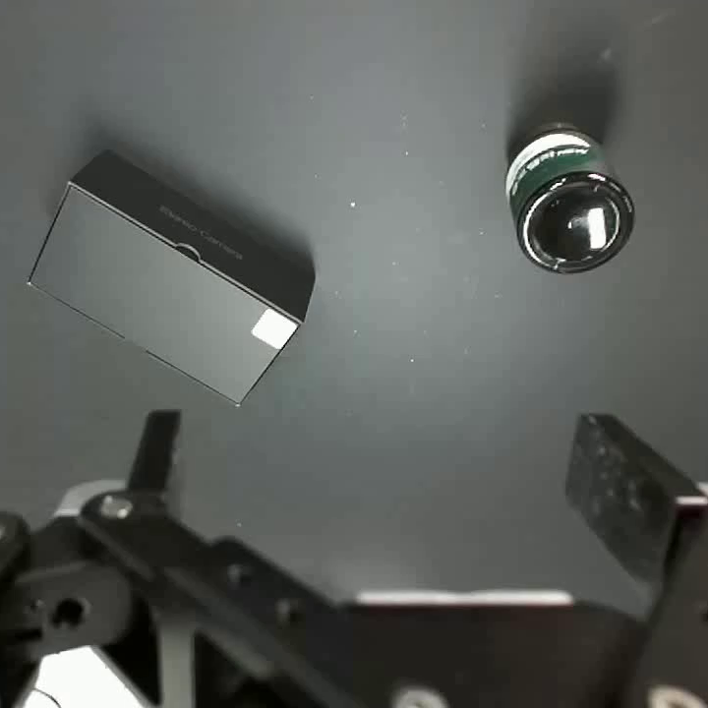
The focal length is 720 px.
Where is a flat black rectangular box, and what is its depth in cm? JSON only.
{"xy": [164, 285], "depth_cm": 55.4}
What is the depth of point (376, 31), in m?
0.493
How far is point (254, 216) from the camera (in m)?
0.587
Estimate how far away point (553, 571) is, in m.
0.736
